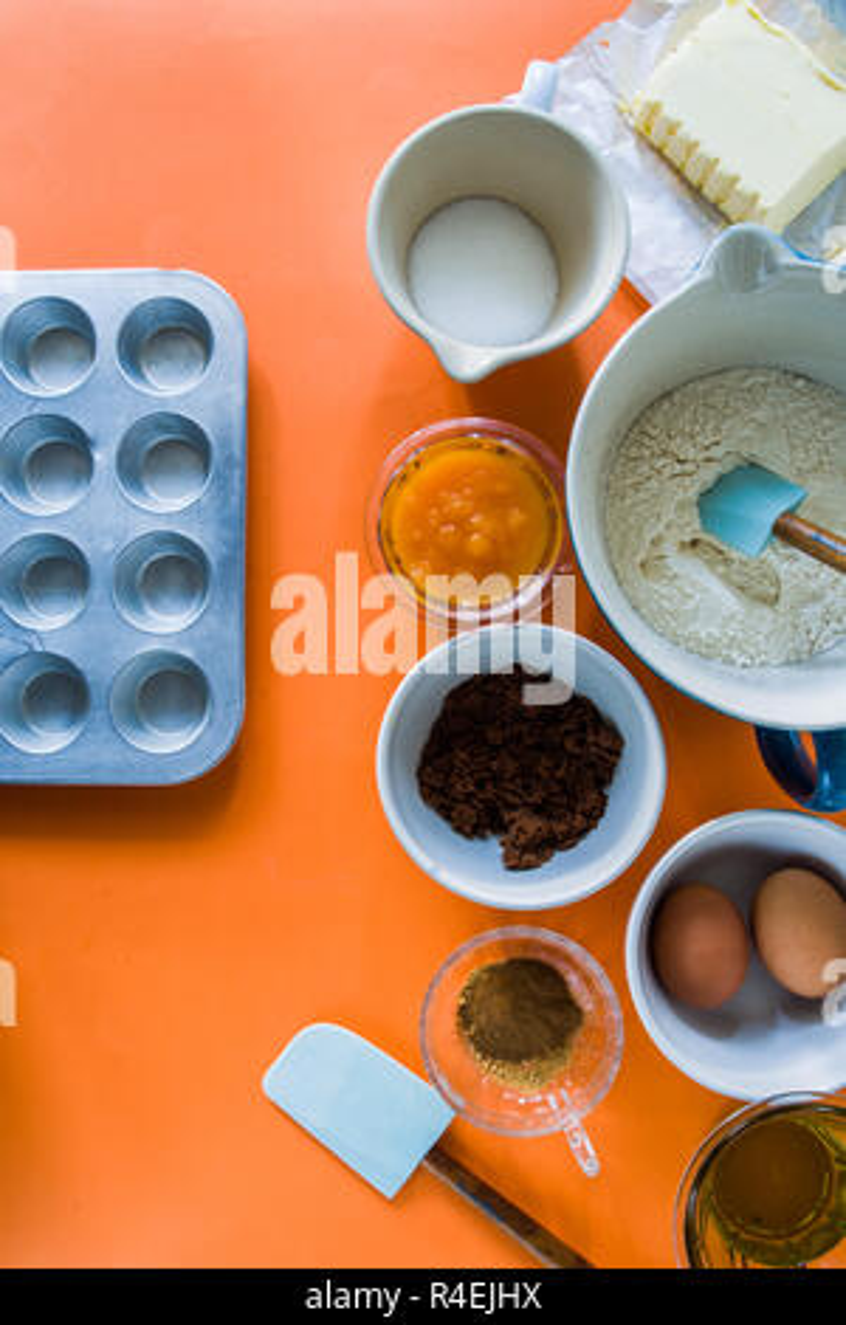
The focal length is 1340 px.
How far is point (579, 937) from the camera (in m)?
0.635
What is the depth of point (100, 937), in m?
0.645
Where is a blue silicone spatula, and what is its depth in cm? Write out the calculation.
Position in the image: (387, 1126)
Opposite edges: (283, 1050), (587, 1267)
Apparent span = √((587 - 283)² + (1267 - 1050)²) = 374 px
Physical span ≈ 17.5 cm
Distance = focal length · physical span / apparent span = 1340 · 17.5 / 374 = 62.7 cm
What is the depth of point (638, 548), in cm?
56.6
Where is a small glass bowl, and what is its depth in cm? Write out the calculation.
Position in the image: (492, 1089)
Opposite edges: (514, 926), (531, 1134)
Apparent span = √((531 - 514)² + (1134 - 926)²) = 209 px
Physical span ≈ 9.7 cm
Distance = focal length · physical span / apparent span = 1340 · 9.7 / 209 = 62.2 cm
